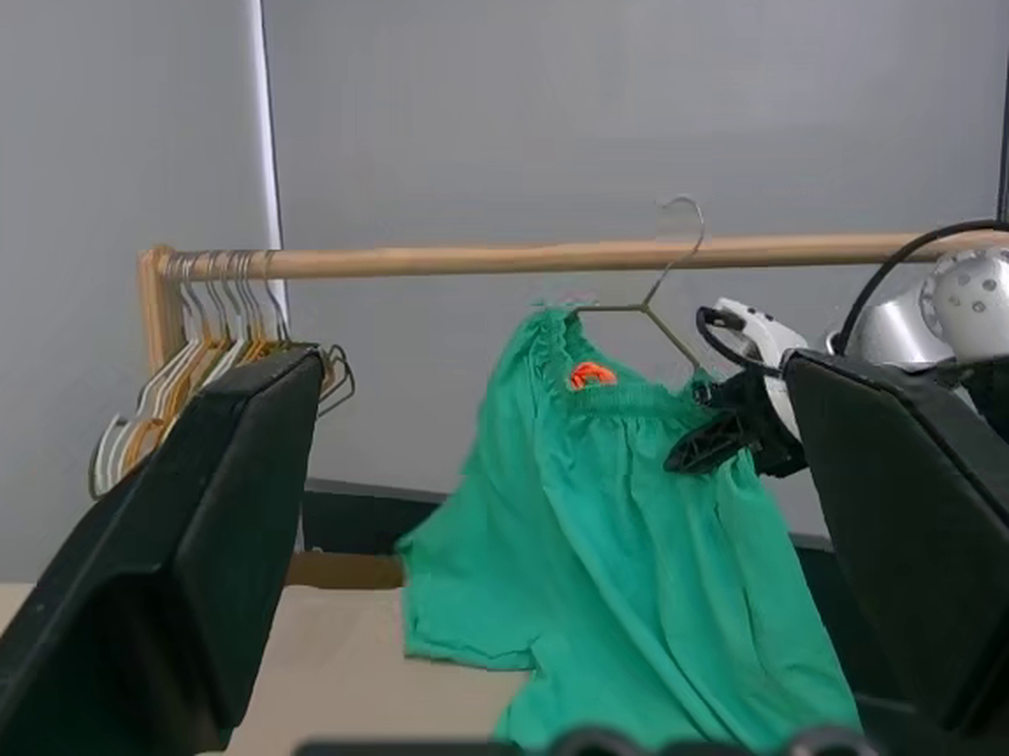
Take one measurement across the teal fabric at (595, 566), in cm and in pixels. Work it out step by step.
Actual size ~ 33.2 cm
Opposite edges: (464, 474), (820, 723)
Apparent size = sqrt((820 - 464)**2 + (723 - 474)**2) = 434 px
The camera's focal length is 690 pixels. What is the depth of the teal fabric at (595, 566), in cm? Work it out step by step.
Distance = focal length * actual size / apparent size = 690 * 33.2 / 434 = 52.8 cm
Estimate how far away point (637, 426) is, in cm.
53.6
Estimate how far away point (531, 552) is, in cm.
56.6
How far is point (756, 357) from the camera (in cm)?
43.6
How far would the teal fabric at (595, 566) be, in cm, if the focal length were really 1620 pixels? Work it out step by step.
Distance = focal length * actual size / apparent size = 1620 * 33.2 / 434 = 123.9 cm
